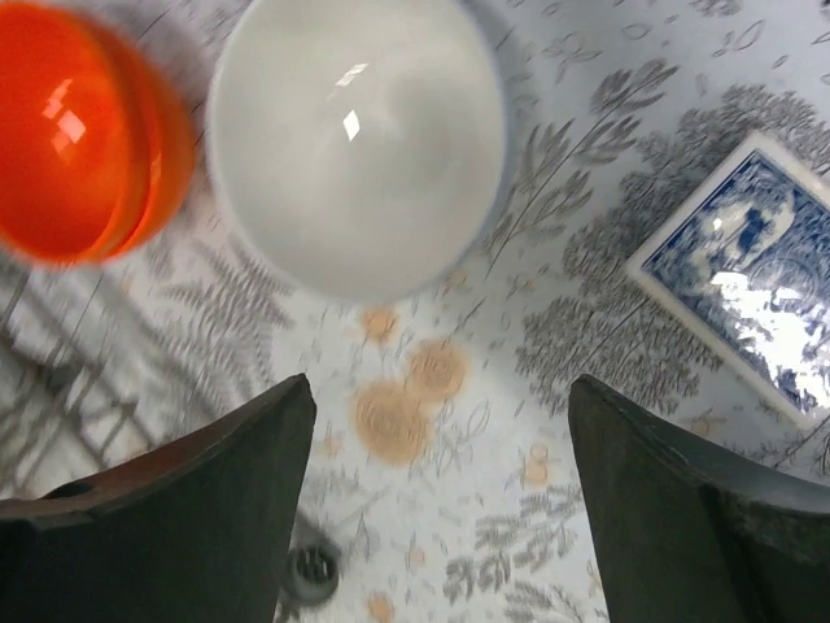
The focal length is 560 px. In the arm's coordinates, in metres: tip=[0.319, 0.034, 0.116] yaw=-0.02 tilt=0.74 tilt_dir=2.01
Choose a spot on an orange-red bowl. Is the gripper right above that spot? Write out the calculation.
Orange-red bowl: at (46, 123)
Going straight down, the gripper lands at: (536, 307)
Offset right in the picture ≈ -0.235 m
Offset up in the picture ≈ 0.085 m
Picture right, in the arm's axes = (cos(yaw), sin(yaw)) = (cos(-0.02), sin(-0.02)) = (1.000, -0.020)
Picture up, in the arm's axes = (-sin(yaw), cos(yaw)) = (0.020, 1.000)
Move = offset right * picture right + offset up * picture up = -0.235 * (1.000, -0.020) + 0.085 * (0.020, 1.000) = (-0.233, 0.090) m
New position = tip + move = (0.319, 0.034) + (-0.233, 0.090) = (0.086, 0.124) m
Distance to move = sqrt((-0.233)^2 + 0.090^2) = 0.250 m
Lined up (within 0.02 m)? 0.250 >= 0.02, so no
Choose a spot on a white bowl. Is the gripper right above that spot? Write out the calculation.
White bowl: at (358, 133)
Going straight down, the gripper lands at: (536, 307)
Offset right in the picture ≈ -0.084 m
Offset up in the picture ≈ 0.077 m
Picture right, in the arm's axes = (cos(yaw), sin(yaw)) = (cos(-0.02), sin(-0.02)) = (1.000, -0.020)
Picture up, in the arm's axes = (-sin(yaw), cos(yaw)) = (0.020, 1.000)
Move = offset right * picture right + offset up * picture up = -0.084 * (1.000, -0.020) + 0.077 * (0.020, 1.000) = (-0.082, 0.079) m
New position = tip + move = (0.319, 0.034) + (-0.082, 0.079) = (0.237, 0.113) m
Distance to move = sqrt((-0.082)^2 + 0.079^2) = 0.114 m
Lined up (within 0.02 m)? 0.114 >= 0.02, so no
